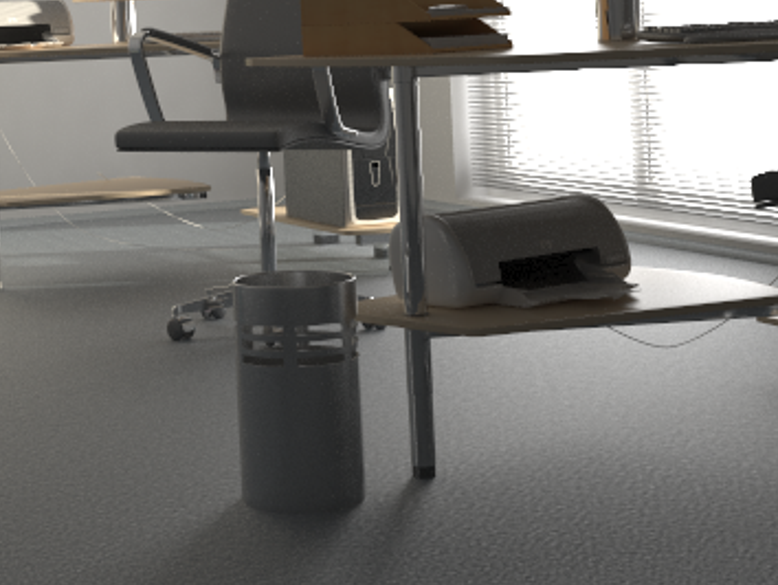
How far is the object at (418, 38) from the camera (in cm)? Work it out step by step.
Opposite edges: (303, 43), (505, 35)
Actual span ≈ 37.0 cm
Span in pixels = √((505 - 303)² + (43 - 35)²) = 202 px
Focal length ≈ 1950 px
Depth = focal length · actual span / span in pixels = 1950 · 37.0 / 202 = 357.2 cm
